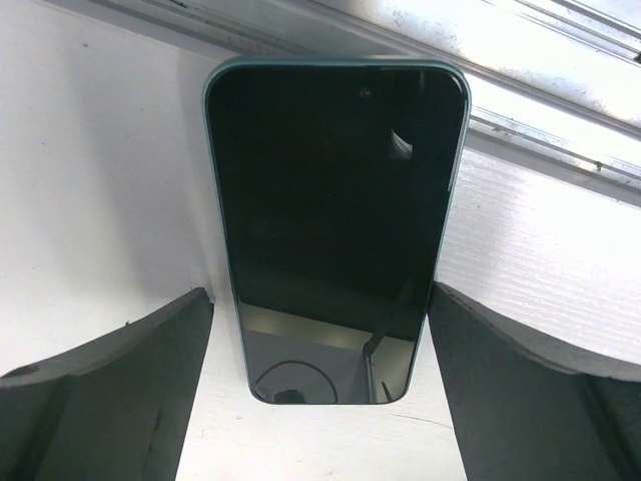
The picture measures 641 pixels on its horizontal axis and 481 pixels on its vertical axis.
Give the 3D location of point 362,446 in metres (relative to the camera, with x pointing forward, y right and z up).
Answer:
(0.213, 0.022, -0.110)

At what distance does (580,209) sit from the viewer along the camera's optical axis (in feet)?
0.432

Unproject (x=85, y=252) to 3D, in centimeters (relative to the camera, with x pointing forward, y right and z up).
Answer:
(14.0, -8.5, -0.2)

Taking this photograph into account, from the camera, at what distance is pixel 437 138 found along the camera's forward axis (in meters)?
0.104

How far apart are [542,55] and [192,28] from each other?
0.339 ft

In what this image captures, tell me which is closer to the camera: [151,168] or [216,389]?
[151,168]

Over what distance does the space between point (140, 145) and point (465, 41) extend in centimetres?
10.3

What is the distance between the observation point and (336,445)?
0.212m

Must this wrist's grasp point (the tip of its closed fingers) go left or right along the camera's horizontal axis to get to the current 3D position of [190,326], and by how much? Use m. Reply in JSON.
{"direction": "left", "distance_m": 0.041}

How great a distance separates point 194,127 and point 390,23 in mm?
64

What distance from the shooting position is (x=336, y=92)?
0.316ft

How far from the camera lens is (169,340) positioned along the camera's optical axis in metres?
0.109

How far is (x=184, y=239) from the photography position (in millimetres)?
137

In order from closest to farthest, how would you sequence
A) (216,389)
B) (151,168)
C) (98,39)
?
(98,39), (151,168), (216,389)

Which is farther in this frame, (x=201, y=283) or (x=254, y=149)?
(x=201, y=283)

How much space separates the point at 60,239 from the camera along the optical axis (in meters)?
0.137

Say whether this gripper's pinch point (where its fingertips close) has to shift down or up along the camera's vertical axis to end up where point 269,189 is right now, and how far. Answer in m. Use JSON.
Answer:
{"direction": "up", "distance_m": 0.034}

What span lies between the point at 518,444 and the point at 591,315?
10.6 cm

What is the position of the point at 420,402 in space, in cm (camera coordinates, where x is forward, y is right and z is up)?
(19.1, 4.9, -7.7)

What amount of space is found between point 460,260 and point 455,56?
68mm

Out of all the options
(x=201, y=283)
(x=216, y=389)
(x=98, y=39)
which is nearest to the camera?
(x=98, y=39)

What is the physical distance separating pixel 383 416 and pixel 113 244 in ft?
0.489

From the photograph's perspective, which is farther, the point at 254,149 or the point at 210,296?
the point at 210,296

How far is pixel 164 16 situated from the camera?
0.103 m

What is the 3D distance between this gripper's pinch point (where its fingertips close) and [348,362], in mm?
31

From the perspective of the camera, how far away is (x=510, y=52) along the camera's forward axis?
0.117m

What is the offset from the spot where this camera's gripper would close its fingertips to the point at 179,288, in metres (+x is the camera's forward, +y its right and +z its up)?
(0.001, -0.053, 0.001)
